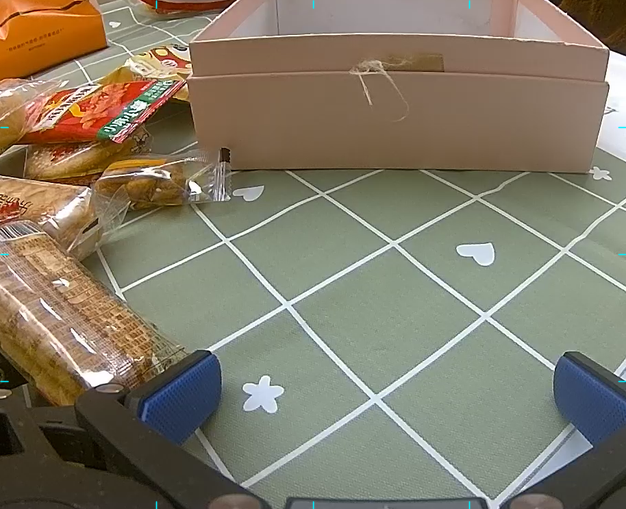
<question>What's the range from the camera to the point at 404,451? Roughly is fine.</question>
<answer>14 cm</answer>
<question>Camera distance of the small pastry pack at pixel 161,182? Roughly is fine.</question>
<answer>23 cm</answer>
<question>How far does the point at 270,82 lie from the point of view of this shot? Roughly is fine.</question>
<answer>23 cm</answer>
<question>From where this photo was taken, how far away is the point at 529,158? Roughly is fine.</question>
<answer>23 cm</answer>
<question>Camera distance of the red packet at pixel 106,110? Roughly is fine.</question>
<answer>26 cm</answer>
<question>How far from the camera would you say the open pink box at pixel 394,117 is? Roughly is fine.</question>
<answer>23 cm</answer>
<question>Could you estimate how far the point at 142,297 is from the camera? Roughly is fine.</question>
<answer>19 cm</answer>
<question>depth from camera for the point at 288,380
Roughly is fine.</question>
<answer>16 cm</answer>
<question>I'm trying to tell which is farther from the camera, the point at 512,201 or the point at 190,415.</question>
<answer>the point at 512,201</answer>
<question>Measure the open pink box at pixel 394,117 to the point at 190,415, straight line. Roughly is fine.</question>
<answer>17 cm</answer>
